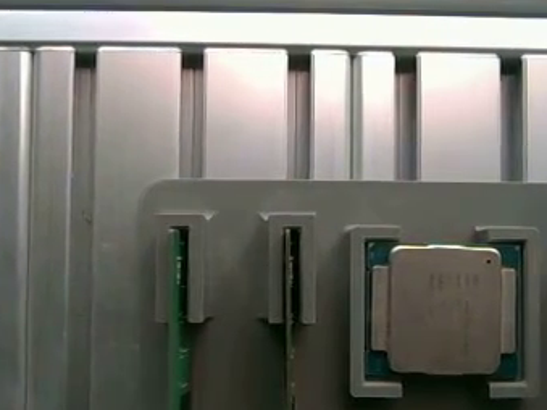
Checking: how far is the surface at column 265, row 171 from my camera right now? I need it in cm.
23.6cm.
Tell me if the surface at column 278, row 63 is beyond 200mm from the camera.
Yep.
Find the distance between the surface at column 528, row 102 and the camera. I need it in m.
0.246m.
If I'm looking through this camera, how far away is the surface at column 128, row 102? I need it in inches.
9.3in.
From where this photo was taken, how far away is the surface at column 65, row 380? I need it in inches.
8.8in.
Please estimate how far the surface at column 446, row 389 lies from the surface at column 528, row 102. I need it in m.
0.111m.
